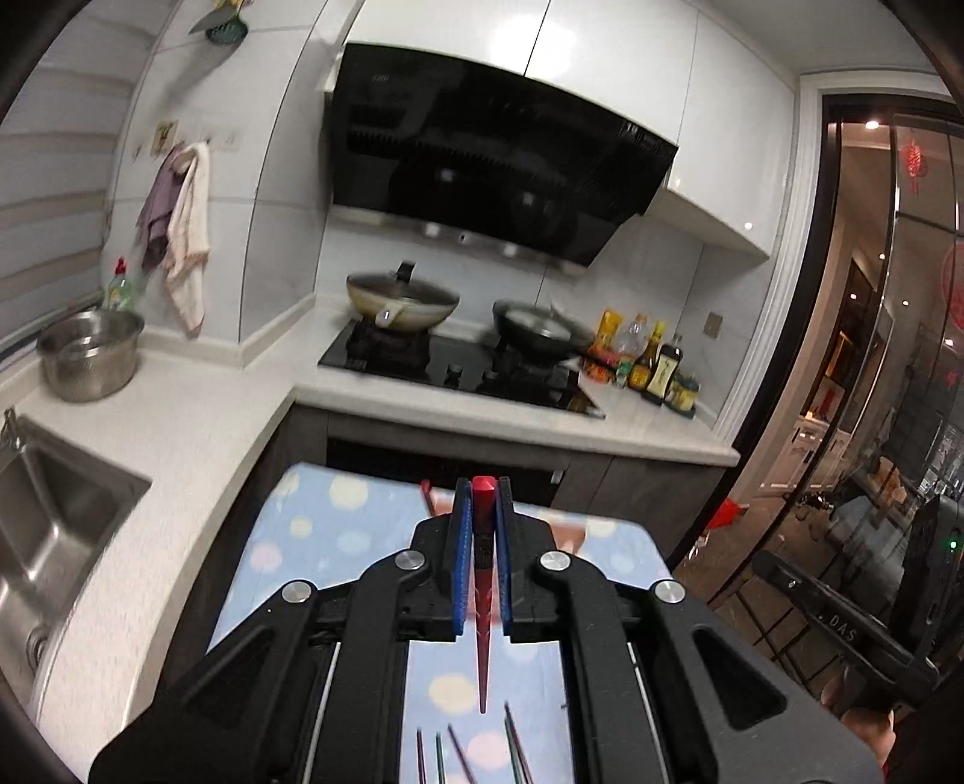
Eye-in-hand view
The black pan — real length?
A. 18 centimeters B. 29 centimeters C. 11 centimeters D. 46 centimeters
B. 29 centimeters
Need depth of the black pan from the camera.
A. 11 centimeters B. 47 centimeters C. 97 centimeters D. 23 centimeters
C. 97 centimeters
